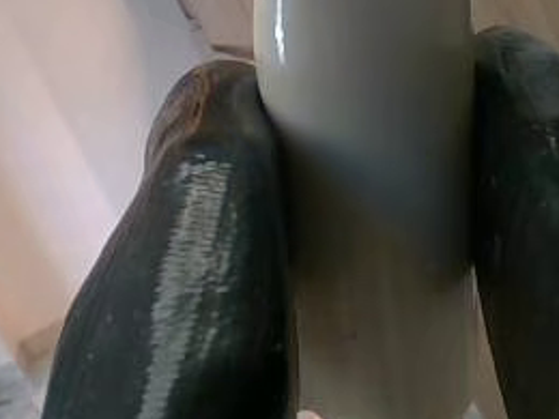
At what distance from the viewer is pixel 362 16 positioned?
7.4 centimetres

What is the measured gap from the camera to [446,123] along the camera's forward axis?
8.1 centimetres

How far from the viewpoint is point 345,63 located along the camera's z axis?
0.076 metres

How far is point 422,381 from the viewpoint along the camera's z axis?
100 millimetres

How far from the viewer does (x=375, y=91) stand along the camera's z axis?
0.255 ft

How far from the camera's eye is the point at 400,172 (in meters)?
0.082

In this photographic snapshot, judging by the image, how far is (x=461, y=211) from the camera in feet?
0.284

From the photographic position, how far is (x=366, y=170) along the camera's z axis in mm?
82
